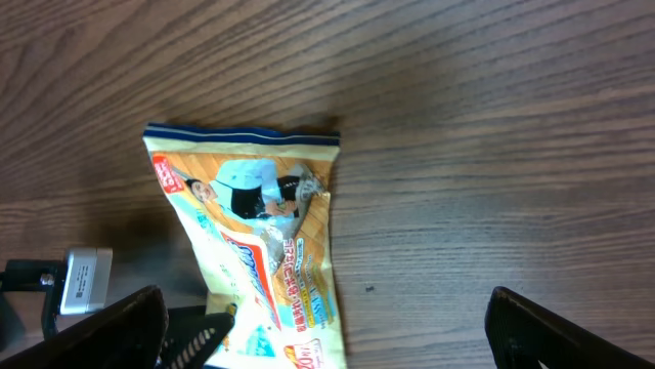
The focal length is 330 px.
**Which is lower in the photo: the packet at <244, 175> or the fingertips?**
the fingertips

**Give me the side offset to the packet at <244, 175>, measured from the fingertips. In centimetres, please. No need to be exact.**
left 5

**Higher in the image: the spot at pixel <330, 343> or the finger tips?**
the finger tips

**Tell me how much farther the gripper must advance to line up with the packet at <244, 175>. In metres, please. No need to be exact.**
0.13

